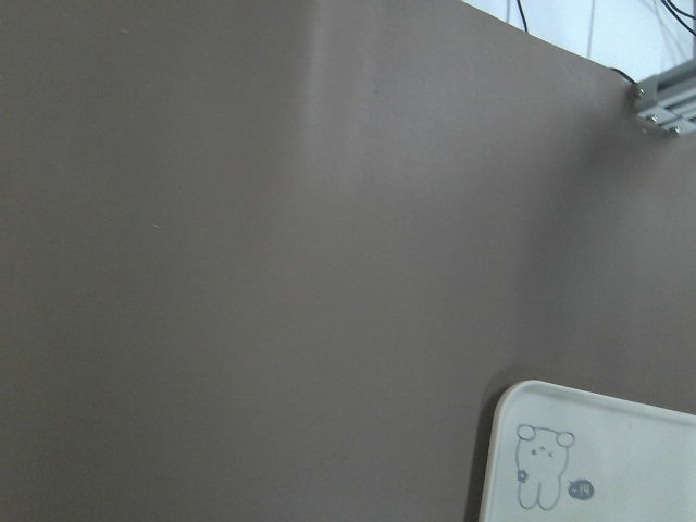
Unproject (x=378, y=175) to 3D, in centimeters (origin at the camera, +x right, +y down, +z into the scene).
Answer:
(2.3, -6.6, 38.0)

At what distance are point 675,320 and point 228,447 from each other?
425 millimetres

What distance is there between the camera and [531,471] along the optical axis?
1.330 feet

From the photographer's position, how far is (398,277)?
379 millimetres

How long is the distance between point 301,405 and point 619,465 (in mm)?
295

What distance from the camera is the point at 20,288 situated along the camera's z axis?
290 millimetres

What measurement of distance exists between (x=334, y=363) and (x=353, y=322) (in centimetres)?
3.2

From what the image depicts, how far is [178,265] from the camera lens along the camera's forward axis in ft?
1.059

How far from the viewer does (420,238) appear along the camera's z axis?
388 millimetres

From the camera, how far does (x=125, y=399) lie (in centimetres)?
30.5

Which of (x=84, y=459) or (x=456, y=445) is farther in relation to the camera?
(x=456, y=445)

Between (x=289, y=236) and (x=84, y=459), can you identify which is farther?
(x=289, y=236)

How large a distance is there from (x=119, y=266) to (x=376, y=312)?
0.575 ft

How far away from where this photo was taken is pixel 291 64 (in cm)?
36.1

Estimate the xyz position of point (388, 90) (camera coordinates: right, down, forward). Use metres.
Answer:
(0.031, -0.133, 0.388)

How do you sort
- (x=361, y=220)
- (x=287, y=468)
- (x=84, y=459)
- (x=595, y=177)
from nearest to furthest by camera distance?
(x=84, y=459), (x=287, y=468), (x=361, y=220), (x=595, y=177)

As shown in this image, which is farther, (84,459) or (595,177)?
(595,177)

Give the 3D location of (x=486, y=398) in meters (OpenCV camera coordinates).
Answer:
(0.109, 0.106, 0.398)

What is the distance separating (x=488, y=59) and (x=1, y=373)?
1.366ft

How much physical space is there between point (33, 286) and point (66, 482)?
115 millimetres

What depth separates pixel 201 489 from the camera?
1.039 ft

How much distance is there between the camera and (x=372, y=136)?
1.248ft

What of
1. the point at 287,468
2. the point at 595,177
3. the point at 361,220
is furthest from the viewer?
the point at 595,177
